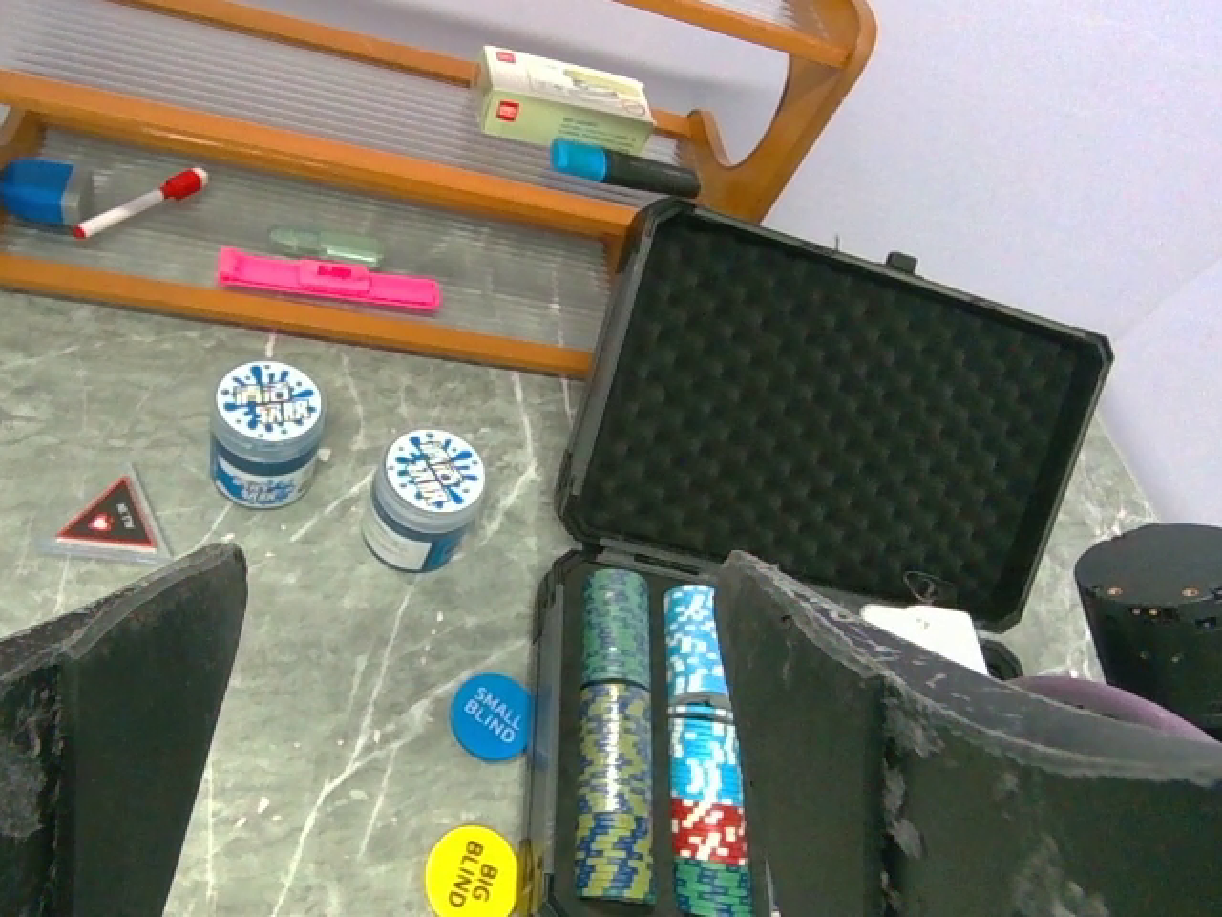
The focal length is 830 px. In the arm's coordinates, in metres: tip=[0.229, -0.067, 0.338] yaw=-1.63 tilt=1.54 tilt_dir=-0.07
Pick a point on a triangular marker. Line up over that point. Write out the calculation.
Triangular marker: at (109, 533)
Spot straight below the gripper: (286, 890)
Gap right in the image ≈ -0.129 m
Gap up in the image ≈ 0.172 m
Image right, in the arm's axes = (cos(yaw), sin(yaw)) = (cos(-1.63), sin(-1.63)) = (-0.059, -0.998)
Image up, in the arm's axes = (-sin(yaw), cos(yaw)) = (0.998, -0.059)
Move = gap right × image right + gap up × image up = -0.129 × (-0.059, -0.998) + 0.172 × (0.998, -0.059) = (0.179, 0.119) m
Target = tip + move = (0.229, -0.067) + (0.179, 0.119) = (0.408, 0.052) m
Distance to move = √(0.179² + 0.119²) = 0.215 m
Lined up to begin with (within 0.02 m)? 0.215 ≥ 0.02, so no
